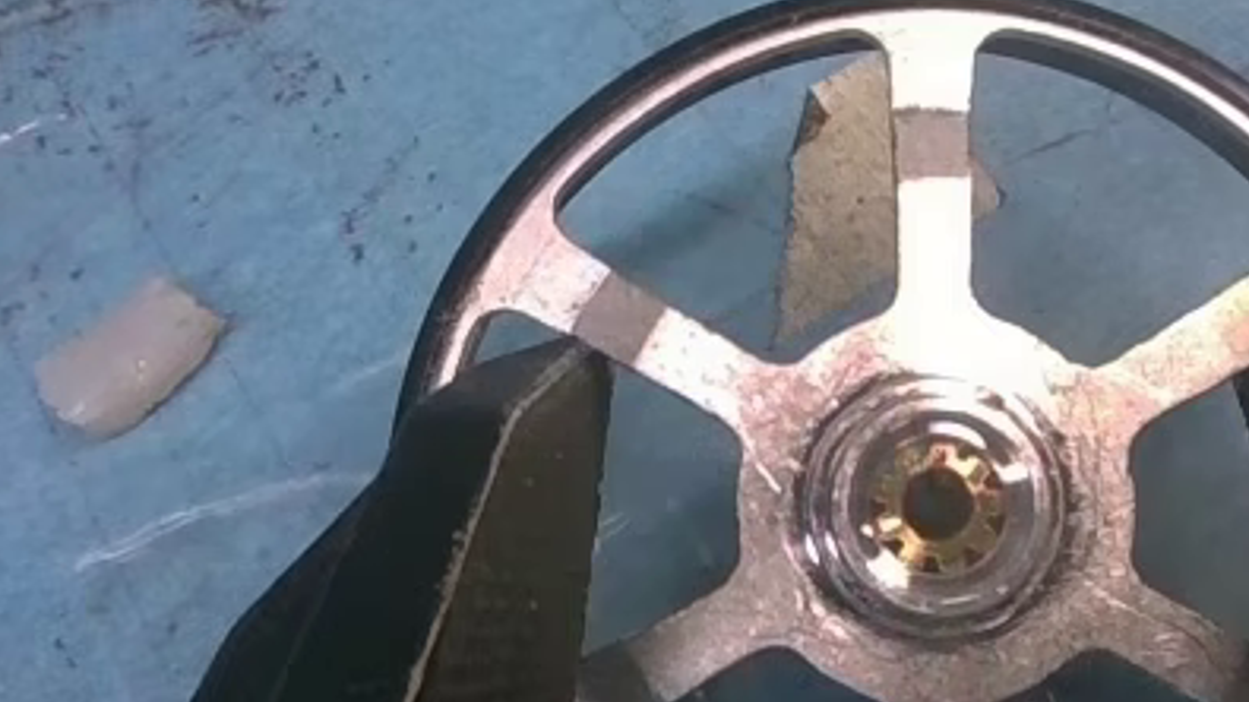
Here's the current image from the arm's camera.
How far away does the small white scrap sit from the point where this was shot, in millimeters? No need to be exact. Leave out the unit.
=> 127
Guess the length of the small white scrap. Give it in millimeters. No need to be exact. Leave out the unit.
=> 18
Estimate the camera's range to the spoked rotor. Give it in millimeters. No need to be exact. Leave out the unit.
=> 97
